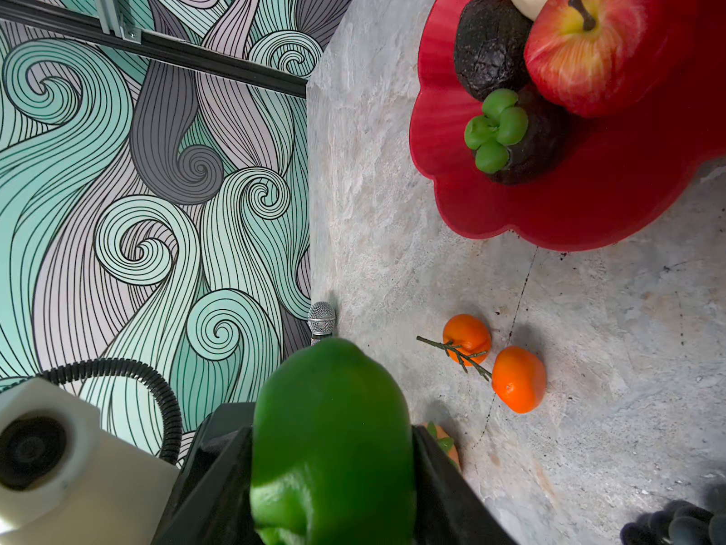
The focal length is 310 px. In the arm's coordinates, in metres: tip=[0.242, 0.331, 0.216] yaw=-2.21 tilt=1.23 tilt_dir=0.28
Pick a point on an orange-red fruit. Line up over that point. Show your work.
Orange-red fruit: pixel (519, 369)
Spot straight below the gripper: (650, 380)
Error right in the picture ≈ -0.056 m
Error up in the picture ≈ 0.000 m
Picture right, in the arm's axes = (cos(yaw), sin(yaw)) = (cos(-2.21), sin(-2.21)) = (-0.597, -0.803)
Picture up, in the arm's axes = (-sin(yaw), cos(yaw)) = (0.803, -0.597)
Move = error right · picture right + error up · picture up = -0.056 · (-0.597, -0.803) + 0.000 · (0.803, -0.597) = (0.033, 0.045) m
New position = tip + move = (0.242, 0.331) + (0.033, 0.045) = (0.275, 0.376) m
Length of the move = √(0.033² + 0.045²) = 0.056 m
Lined up already (within 0.02 m)? 0.056 ≥ 0.02, so no
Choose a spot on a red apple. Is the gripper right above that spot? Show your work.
Red apple: pixel (604, 50)
Spot straight below the gripper: (650, 380)
Error right in the picture ≈ 0.026 m (measured in the arm's xy plane; from this camera angle, the point appears left of the landing spot)
Error up in the picture ≈ 0.155 m
Picture right, in the arm's axes = (cos(yaw), sin(yaw)) = (cos(-2.21), sin(-2.21)) = (-0.597, -0.803)
Picture up, in the arm's axes = (-sin(yaw), cos(yaw)) = (0.803, -0.597)
Move = error right · picture right + error up · picture up = 0.026 · (-0.597, -0.803) + 0.155 · (0.803, -0.597) = (0.109, -0.113) m
New position = tip + move = (0.242, 0.331) + (0.109, -0.113) = (0.351, 0.218) m
Length of the move = √(0.109² + (-0.113)²) = 0.157 m
Lined up (within 0.02 m)? 0.157 ≥ 0.02, so no
